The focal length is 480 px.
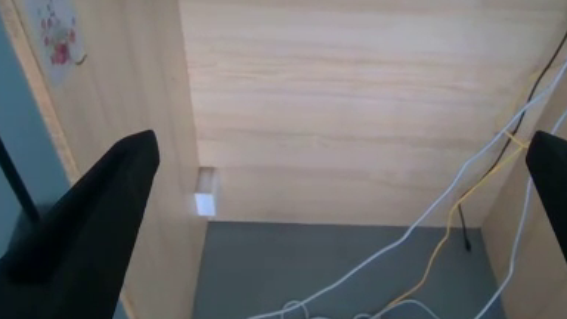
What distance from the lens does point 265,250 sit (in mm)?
1239

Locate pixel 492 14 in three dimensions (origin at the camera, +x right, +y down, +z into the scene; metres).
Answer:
(0.366, -0.253, 0.860)

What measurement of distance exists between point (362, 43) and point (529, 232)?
55.2cm

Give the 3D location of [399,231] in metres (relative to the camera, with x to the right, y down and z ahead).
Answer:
(0.301, 0.186, 1.279)

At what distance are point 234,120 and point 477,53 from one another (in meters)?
0.494

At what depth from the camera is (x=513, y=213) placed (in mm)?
1121

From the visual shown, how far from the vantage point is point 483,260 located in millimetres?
1226

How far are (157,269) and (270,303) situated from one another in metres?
0.432

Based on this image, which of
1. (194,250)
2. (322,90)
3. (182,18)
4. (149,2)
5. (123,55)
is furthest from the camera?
(194,250)

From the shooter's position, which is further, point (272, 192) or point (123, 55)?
point (272, 192)

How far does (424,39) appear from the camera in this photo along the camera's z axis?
89.9 centimetres

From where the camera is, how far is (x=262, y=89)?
98.9 cm

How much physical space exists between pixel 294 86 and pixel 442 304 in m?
0.619

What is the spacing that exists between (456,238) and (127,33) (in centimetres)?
98.1

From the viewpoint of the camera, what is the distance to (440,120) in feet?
3.402

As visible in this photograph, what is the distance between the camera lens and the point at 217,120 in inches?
41.39

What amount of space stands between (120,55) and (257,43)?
1.257ft

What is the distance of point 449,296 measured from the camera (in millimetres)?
1167

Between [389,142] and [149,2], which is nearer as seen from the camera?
[149,2]

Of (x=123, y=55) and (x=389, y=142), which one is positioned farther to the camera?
(x=389, y=142)

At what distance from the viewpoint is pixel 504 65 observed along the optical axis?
3.066 ft

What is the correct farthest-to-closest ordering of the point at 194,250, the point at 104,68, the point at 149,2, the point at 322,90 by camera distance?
the point at 194,250, the point at 322,90, the point at 149,2, the point at 104,68

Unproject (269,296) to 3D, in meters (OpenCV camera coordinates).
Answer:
(-0.030, 0.316, 1.162)
